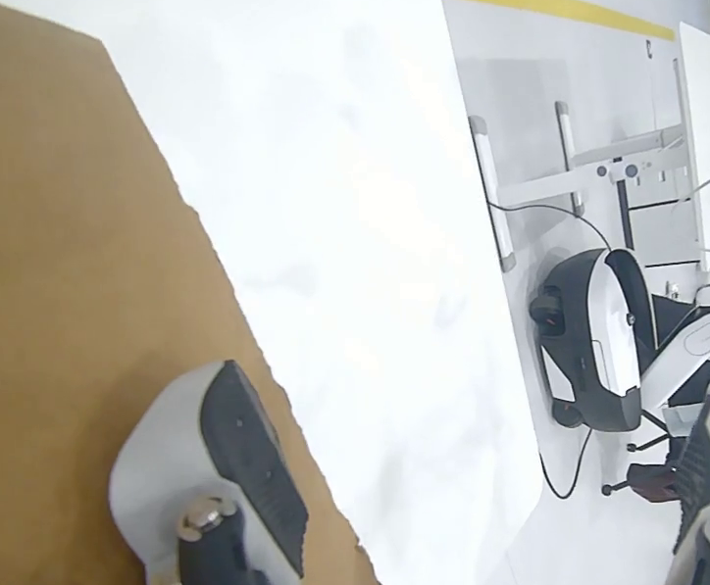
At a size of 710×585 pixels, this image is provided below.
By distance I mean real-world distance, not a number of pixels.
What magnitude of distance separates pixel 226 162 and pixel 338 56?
0.398 ft

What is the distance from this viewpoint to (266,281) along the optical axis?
0.956 ft

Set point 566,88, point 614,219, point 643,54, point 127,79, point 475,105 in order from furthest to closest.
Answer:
1. point 643,54
2. point 614,219
3. point 566,88
4. point 475,105
5. point 127,79

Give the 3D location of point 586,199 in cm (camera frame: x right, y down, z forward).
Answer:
(108.8, -46.4, 214.9)

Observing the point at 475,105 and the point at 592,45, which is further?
the point at 592,45

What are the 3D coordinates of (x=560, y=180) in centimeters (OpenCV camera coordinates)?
(60.9, -34.6, 138.1)

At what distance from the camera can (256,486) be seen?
95 millimetres

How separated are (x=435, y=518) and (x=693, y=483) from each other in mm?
326

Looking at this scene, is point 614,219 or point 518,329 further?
point 614,219

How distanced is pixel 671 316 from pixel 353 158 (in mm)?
1931

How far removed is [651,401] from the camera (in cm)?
158.1

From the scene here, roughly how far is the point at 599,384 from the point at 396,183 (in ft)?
4.798

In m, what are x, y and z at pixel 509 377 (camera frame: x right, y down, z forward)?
(0.161, 0.088, 0.474)

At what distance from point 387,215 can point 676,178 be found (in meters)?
2.583

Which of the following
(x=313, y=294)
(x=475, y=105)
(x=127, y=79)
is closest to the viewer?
(x=127, y=79)

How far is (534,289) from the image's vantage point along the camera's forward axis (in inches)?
68.72

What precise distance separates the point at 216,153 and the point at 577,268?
5.301ft

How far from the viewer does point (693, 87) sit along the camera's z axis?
1.049 m

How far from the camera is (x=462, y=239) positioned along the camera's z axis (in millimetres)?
433

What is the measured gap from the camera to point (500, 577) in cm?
146.8

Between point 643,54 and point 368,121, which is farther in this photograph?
point 643,54

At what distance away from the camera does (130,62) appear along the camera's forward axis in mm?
255

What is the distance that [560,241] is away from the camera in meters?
1.911
